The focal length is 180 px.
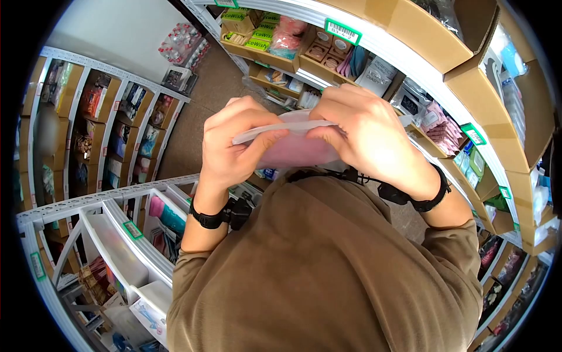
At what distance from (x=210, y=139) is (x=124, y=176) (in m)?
1.637

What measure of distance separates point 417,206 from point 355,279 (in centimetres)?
13.9

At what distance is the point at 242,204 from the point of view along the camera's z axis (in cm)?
28.4

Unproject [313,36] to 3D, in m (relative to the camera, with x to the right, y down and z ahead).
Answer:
(0.076, -0.454, 0.469)

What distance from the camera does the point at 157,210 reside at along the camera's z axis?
58.1cm

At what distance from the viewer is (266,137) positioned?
19.6 cm

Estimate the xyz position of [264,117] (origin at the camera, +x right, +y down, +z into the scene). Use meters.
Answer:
(-0.027, -0.058, 0.180)

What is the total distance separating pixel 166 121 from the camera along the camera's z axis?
133.5 centimetres

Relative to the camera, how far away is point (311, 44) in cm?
49.1

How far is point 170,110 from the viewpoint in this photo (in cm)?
133.0

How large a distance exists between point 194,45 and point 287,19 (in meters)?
1.535

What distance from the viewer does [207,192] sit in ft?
0.742

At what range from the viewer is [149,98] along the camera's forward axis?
98.9 cm

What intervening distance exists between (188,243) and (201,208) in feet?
0.377

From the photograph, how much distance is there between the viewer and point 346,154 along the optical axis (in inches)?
7.58

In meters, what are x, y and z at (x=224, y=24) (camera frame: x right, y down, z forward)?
(-0.234, -0.529, 0.447)

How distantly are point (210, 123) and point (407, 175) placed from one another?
22.5 centimetres

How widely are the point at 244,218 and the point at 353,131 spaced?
211mm
